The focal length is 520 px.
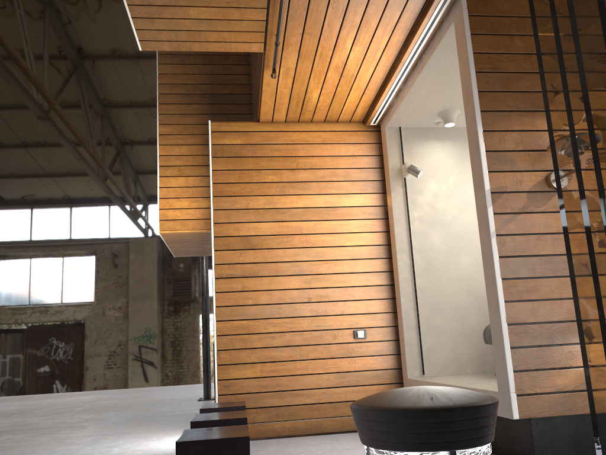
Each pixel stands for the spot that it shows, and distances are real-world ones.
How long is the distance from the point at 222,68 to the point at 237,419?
15.9 ft

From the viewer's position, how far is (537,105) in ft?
11.0

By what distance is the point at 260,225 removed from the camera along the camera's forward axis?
510 cm

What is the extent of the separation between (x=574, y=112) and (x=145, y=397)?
37.1 ft

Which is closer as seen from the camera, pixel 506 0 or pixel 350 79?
pixel 506 0

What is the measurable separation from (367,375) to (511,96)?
2781mm

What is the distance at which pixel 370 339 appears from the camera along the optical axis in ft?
16.5

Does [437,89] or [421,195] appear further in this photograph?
[421,195]

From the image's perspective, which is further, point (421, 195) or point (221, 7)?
point (421, 195)

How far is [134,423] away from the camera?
256 inches

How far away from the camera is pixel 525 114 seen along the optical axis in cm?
334

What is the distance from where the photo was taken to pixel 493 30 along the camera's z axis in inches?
135

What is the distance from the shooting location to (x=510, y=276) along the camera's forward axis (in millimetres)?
3125

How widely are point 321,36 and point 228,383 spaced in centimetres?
305

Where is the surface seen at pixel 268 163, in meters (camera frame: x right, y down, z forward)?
(-0.35, -0.90, 5.23)

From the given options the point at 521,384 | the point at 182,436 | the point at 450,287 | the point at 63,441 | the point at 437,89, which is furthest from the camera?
the point at 63,441

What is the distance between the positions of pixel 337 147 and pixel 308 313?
171 cm

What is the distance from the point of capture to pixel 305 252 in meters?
5.10

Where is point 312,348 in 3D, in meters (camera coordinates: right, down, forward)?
(0.09, 0.89, 4.94)

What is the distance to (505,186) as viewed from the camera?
3230 millimetres

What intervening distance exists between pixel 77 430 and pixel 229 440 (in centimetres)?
454

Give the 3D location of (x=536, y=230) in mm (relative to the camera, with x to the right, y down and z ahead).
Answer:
(1425, -144, 3200)

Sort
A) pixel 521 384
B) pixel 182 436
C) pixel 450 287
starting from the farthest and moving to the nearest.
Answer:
pixel 450 287 → pixel 521 384 → pixel 182 436
